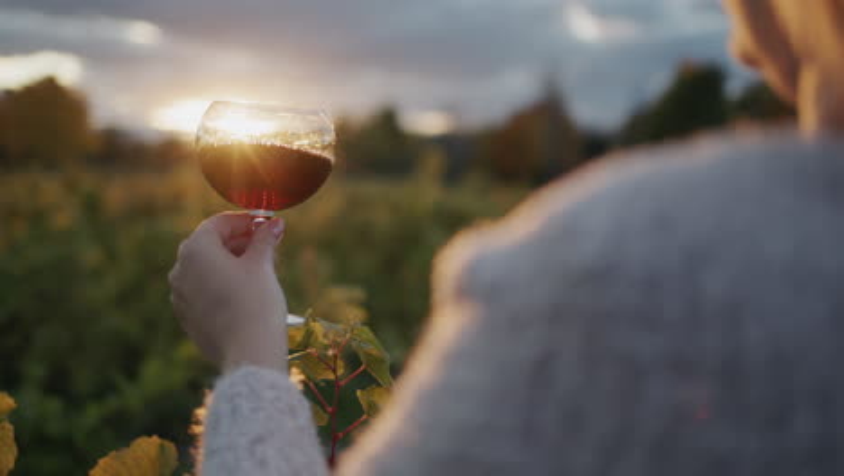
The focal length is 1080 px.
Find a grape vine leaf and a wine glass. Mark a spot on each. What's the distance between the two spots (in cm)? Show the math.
Grape vine leaf: at (372, 354), depth ≈ 72.4 cm
Wine glass: at (266, 157), depth ≈ 82.1 cm
Gap across the image ≈ 16.3 cm
Depth gap = 82.1 - 72.4 = 9.7 cm
Total distance = √(gap across the image² + depth gap²) = √(16.3² + 9.7²) = 19.0 cm
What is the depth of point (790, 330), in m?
0.45
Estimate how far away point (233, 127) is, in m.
0.81
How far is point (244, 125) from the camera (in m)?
0.81
